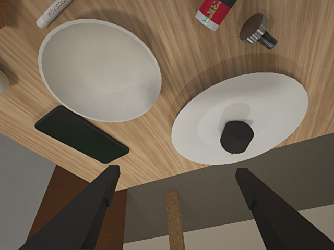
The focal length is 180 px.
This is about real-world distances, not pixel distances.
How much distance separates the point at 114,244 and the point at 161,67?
77.35 inches

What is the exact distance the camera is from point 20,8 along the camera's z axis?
17.1 cm

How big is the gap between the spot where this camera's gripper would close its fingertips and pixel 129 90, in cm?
13.8

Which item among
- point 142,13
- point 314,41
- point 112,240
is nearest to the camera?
point 142,13

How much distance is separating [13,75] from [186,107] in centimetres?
22.5

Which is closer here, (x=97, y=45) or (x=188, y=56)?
(x=97, y=45)

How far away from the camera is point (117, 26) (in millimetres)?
160

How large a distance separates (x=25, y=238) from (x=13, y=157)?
0.803 ft

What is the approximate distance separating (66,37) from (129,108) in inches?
4.23

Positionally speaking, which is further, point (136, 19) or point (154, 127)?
point (154, 127)

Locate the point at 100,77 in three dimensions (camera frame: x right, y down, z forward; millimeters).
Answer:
(-85, -62, 226)

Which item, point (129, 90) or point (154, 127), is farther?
point (154, 127)

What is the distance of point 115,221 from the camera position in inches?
71.02

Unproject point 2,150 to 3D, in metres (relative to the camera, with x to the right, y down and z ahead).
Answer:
(-0.498, 0.077, 0.535)

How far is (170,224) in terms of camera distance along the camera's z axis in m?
2.129

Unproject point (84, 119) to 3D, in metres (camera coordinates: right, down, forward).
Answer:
(-0.130, -0.009, 0.279)

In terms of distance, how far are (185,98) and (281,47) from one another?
13.8 cm

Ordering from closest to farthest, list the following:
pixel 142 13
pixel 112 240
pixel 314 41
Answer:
pixel 142 13
pixel 314 41
pixel 112 240

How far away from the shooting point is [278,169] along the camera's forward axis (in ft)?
7.053

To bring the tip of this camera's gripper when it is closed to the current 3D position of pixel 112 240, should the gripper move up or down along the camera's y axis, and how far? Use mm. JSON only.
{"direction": "down", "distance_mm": 1070}

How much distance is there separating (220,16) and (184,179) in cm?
212.4

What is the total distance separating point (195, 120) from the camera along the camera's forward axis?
11.53 inches

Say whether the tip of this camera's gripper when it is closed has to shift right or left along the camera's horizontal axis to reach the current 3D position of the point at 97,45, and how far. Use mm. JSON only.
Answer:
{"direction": "left", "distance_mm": 87}

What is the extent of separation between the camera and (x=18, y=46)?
196mm

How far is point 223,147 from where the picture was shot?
30.8 cm

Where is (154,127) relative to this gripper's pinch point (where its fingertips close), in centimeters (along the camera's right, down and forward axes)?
(-3.1, -3.6, 15.6)

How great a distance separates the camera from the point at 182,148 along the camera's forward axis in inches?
13.21
